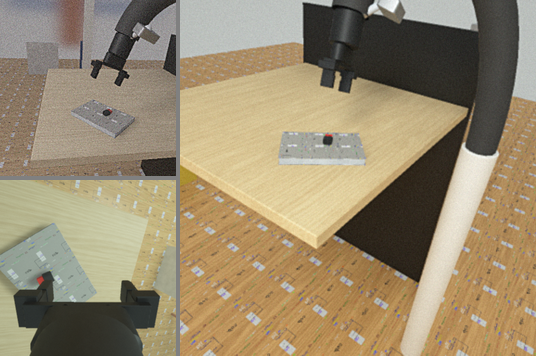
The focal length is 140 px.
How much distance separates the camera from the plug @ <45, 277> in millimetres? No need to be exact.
Around 269 millimetres.
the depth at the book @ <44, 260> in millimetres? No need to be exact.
Around 275 millimetres.
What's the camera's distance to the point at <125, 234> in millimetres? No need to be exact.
Around 348 millimetres.
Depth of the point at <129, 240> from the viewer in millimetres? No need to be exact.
Around 357 millimetres.
